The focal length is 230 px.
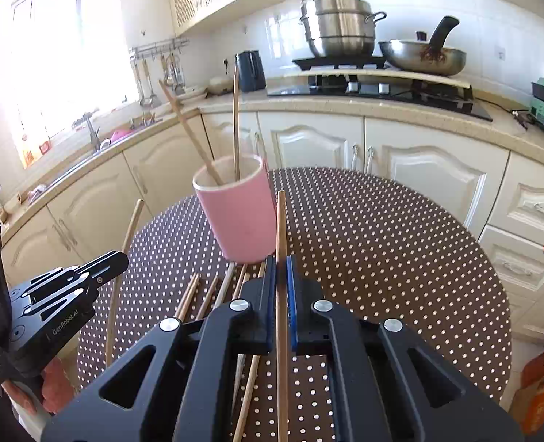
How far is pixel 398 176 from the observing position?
1.802ft

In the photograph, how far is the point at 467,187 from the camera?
40.9 centimetres

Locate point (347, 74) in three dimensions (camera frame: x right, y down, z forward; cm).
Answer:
(23.6, -46.2, 57.7)

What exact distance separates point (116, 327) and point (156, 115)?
4.138ft

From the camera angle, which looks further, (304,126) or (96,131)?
(96,131)

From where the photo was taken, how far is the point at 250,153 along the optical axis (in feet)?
3.061

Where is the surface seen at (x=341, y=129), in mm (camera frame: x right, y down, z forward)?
(199, -258, 585)

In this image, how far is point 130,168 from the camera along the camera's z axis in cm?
83.6

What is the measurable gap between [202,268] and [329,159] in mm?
548

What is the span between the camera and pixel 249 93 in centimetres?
101.1

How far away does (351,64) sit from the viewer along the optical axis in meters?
0.584

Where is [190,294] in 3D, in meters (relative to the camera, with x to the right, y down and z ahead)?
(-0.097, 0.089, 0.247)

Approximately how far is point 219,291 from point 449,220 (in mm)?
329

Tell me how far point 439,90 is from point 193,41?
163.9 cm

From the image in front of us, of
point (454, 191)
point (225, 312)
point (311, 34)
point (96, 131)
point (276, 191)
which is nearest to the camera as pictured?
point (225, 312)

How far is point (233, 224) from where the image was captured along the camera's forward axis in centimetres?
24.0

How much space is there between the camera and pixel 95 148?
38.42 inches

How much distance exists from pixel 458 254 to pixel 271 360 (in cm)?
24.9

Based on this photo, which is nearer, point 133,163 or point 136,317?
point 136,317

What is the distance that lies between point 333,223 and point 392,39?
1000 mm

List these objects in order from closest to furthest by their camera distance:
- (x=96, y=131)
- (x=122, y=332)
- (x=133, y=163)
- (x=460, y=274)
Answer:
(x=460, y=274) → (x=122, y=332) → (x=133, y=163) → (x=96, y=131)

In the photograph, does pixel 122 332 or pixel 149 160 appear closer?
pixel 122 332

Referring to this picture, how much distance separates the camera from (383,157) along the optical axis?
21.62 inches
